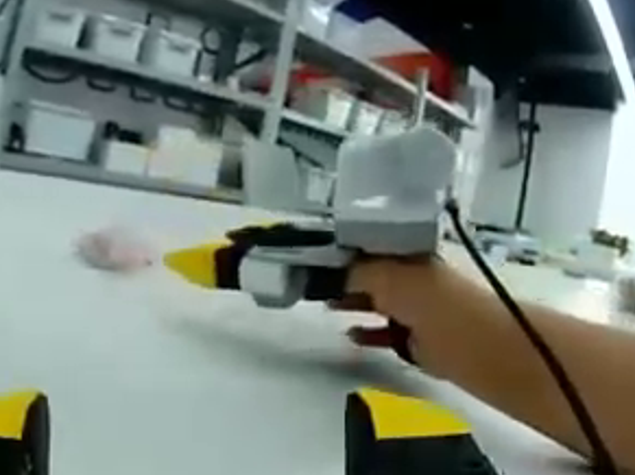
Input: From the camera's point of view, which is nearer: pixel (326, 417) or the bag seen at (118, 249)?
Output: pixel (326, 417)
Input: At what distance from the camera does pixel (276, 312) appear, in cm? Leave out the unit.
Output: 40.9
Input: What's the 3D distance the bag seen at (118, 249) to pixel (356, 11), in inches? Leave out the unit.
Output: 175.5
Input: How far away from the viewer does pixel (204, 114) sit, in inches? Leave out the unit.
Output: 128.1
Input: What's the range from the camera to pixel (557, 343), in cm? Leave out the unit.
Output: 23.3
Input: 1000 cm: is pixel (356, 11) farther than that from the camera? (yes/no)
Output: no
